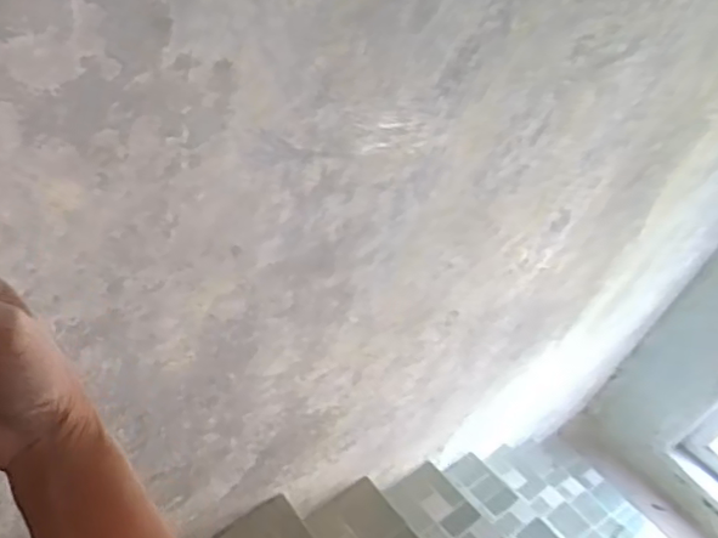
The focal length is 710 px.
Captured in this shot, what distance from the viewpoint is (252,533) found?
3.454 feet

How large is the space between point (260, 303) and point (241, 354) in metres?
0.080

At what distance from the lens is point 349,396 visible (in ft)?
3.422

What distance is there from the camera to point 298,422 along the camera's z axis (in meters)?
0.963

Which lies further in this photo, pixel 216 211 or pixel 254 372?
pixel 254 372

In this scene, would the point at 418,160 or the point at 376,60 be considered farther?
the point at 418,160

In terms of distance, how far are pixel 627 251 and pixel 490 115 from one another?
3.140 feet

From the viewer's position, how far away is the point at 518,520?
1905mm

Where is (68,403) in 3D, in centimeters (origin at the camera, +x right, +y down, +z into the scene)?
(-13.5, 6.3, 30.9)

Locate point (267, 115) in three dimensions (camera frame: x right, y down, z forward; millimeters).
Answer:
(-67, -109, 507)

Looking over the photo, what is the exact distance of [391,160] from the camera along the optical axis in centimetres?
67.1

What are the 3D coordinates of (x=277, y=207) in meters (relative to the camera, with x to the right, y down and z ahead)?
(-0.071, -0.052, 0.597)

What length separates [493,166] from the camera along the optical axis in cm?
85.2

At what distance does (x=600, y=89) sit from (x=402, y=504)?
1.107 m

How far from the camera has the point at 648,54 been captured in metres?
0.912

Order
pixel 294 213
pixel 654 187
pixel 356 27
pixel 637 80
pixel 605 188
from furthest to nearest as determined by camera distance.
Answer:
pixel 654 187
pixel 605 188
pixel 637 80
pixel 294 213
pixel 356 27

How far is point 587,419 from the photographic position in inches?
110.24

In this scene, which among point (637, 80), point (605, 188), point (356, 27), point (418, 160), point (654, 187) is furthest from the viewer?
point (654, 187)

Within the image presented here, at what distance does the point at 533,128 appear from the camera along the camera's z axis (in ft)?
2.767

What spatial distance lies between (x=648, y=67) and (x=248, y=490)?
0.759 meters

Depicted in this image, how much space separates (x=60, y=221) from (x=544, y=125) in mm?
599

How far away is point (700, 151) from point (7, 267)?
1308 millimetres

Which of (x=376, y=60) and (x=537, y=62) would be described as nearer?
(x=376, y=60)
